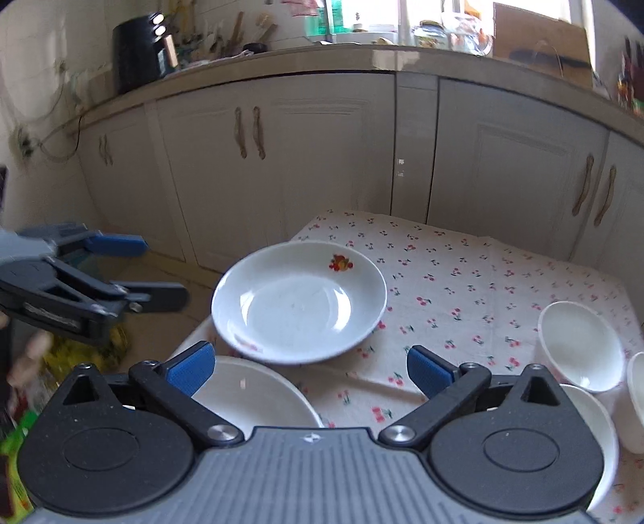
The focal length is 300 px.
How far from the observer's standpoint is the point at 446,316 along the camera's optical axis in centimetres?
30.3

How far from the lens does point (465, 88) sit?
0.435 meters

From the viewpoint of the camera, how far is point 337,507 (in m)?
0.038

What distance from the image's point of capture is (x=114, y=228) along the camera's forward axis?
1376 mm

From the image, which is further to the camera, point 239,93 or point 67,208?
point 67,208

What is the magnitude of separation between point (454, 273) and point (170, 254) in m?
1.215

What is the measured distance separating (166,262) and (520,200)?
4.482 ft

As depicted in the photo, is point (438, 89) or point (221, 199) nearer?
point (438, 89)

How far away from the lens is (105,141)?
3.251ft

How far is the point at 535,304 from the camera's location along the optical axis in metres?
0.297

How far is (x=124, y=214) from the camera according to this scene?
124.0 cm

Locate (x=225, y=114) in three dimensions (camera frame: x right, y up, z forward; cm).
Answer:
(-23.4, 43.8, 70.1)

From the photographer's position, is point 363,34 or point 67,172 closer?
point 363,34

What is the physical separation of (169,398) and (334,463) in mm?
46

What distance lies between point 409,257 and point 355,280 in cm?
10.0

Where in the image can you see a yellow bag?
(93, 351)

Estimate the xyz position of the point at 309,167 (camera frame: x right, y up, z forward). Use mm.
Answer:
(-7, 269, 704)

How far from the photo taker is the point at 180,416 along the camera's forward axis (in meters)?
0.061
